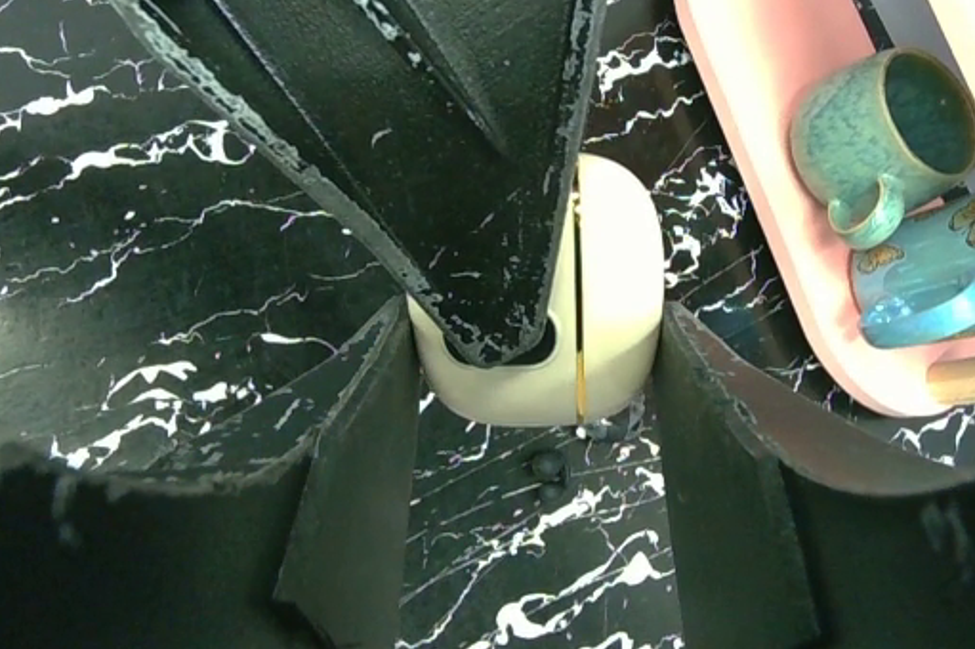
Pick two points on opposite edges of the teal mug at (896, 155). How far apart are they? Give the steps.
Physical span ~ 9.8 cm
Edge pixels: (836, 75), (931, 200)
Span in pixels = sqrt((931 - 836)**2 + (200 - 75)**2) = 157 px
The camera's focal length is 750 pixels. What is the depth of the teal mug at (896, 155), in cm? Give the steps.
Depth = focal length * physical span / span in pixels = 750 * 9.8 / 157 = 46.8 cm
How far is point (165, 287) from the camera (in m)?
0.350
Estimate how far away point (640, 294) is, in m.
0.125
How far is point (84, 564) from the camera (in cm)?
4.4
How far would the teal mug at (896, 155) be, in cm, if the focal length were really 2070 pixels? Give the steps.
Depth = focal length * physical span / span in pixels = 2070 * 9.8 / 157 = 129.2 cm
